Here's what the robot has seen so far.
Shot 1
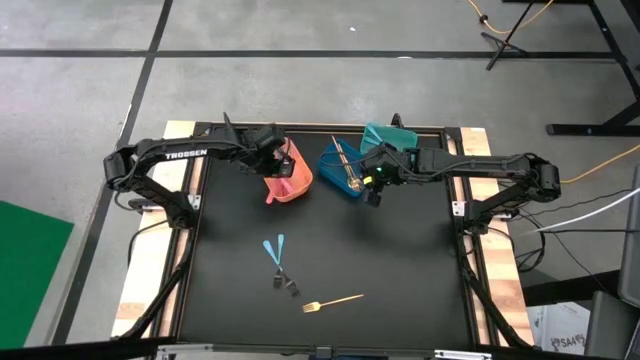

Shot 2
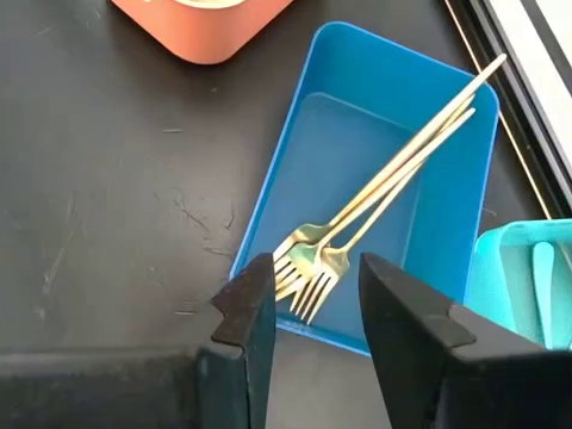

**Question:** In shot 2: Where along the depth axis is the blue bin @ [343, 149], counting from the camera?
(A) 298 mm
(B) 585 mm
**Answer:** A

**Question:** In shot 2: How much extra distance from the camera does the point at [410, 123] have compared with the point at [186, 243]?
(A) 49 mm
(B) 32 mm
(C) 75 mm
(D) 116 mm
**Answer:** A

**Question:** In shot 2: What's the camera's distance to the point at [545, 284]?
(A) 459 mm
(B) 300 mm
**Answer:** B

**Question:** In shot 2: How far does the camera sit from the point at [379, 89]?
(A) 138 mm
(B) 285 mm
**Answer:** B

